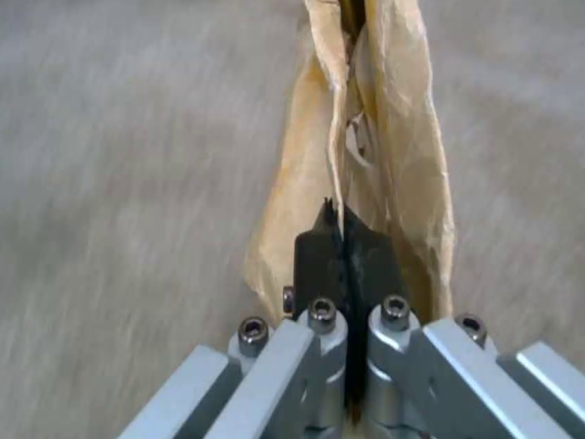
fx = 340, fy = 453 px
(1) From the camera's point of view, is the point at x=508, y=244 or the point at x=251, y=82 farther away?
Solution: point at x=251, y=82
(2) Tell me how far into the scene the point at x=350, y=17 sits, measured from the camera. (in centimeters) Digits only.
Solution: 15.1
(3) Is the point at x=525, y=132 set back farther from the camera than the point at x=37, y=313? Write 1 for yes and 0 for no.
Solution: 1
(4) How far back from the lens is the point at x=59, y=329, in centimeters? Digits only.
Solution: 22.8
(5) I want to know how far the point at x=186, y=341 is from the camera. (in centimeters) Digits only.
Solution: 22.4
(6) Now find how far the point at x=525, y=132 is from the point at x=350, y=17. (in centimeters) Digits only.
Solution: 30.2
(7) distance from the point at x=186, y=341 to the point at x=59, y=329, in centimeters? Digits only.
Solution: 8.5
